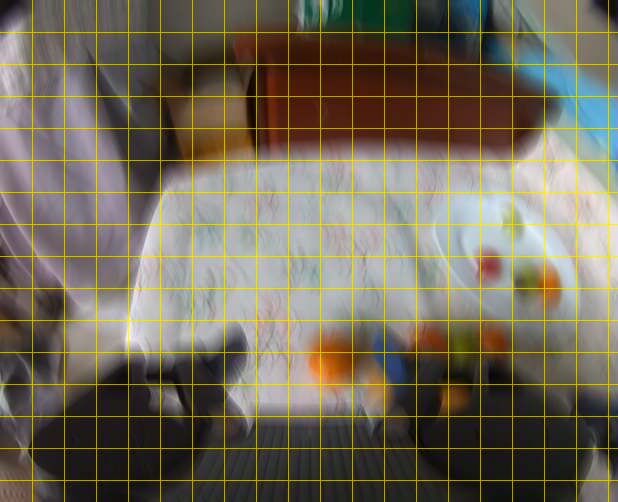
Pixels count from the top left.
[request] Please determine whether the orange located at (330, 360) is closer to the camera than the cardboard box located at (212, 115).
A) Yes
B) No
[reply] A)
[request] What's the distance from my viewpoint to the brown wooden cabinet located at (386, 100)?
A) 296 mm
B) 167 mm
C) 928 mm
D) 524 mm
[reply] A)
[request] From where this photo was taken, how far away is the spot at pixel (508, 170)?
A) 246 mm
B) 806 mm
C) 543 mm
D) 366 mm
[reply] D)
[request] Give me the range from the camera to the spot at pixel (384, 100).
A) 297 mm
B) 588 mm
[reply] A)
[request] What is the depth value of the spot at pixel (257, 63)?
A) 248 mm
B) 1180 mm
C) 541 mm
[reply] A)
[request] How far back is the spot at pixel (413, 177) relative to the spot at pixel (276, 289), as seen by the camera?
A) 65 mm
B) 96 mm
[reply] B)
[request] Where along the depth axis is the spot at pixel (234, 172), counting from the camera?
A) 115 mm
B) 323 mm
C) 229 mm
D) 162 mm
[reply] B)
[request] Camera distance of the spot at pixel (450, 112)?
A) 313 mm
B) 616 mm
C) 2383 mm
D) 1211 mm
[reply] A)
